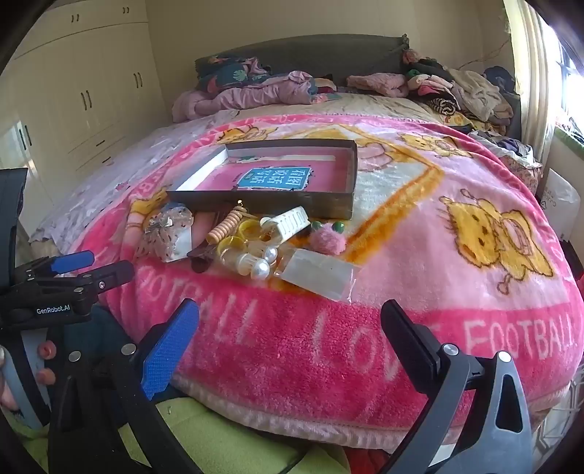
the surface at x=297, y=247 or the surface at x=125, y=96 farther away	the surface at x=125, y=96
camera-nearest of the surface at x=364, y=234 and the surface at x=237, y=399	the surface at x=237, y=399
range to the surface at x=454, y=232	9.4 in
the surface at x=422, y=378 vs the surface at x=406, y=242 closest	the surface at x=422, y=378
